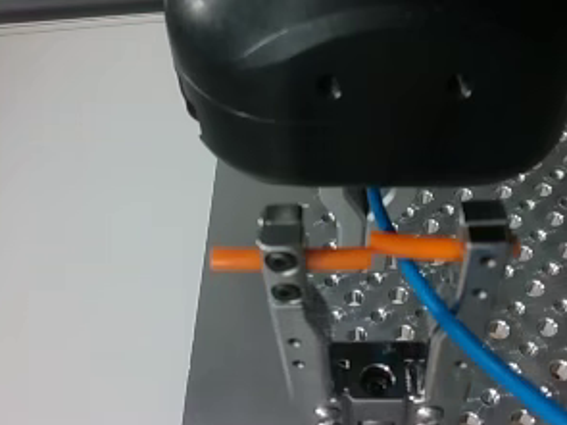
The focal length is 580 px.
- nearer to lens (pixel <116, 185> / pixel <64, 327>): Pixel <64, 327>
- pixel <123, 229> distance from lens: 329 mm
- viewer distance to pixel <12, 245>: 335 mm
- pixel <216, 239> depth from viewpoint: 298 mm
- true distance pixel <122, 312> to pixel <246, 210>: 80 mm
